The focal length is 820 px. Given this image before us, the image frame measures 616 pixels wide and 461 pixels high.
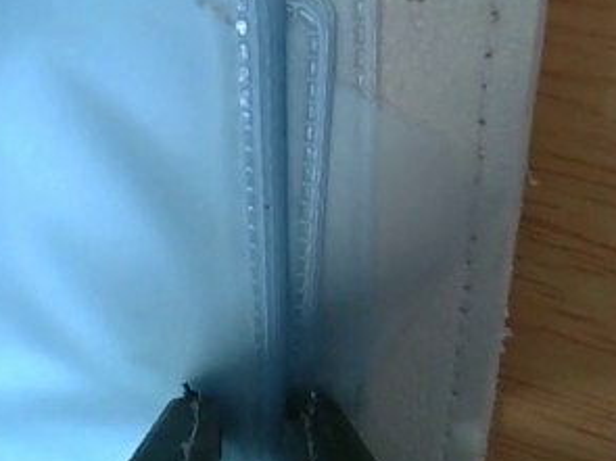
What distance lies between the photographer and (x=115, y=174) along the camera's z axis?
0.084 meters

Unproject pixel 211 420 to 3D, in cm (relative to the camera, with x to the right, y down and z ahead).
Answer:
(-1.0, 2.0, 8.9)

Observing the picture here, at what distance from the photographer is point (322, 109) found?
7.6 centimetres

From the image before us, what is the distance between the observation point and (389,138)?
0.076m

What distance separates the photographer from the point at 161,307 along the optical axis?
3.48 inches

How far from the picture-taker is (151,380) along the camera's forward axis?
0.307ft

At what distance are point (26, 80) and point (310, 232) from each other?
3.4cm

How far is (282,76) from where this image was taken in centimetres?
7.5

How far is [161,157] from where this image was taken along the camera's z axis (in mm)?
80

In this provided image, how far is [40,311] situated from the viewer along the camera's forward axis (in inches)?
3.80

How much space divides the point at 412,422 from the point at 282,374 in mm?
14

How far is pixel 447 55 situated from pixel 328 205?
1.8cm

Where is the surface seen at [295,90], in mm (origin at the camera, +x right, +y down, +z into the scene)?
(-1, -13, 76)

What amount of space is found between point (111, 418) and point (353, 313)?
3.5 cm

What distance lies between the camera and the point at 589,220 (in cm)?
7.7

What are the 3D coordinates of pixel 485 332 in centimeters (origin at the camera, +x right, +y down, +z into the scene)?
(1.7, 1.0, 8.2)
